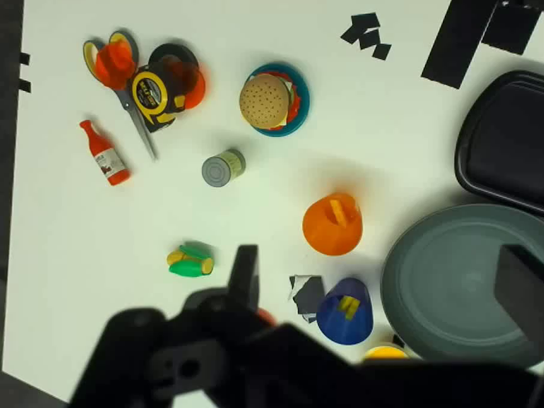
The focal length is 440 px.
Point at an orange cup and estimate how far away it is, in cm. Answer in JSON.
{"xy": [332, 224], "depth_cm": 63.7}
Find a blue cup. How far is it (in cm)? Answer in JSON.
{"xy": [345, 315], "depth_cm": 64.2}
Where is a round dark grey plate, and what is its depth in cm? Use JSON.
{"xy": [449, 321], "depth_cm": 63.9}
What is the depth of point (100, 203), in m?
0.75
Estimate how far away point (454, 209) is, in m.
0.57
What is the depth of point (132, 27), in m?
0.65
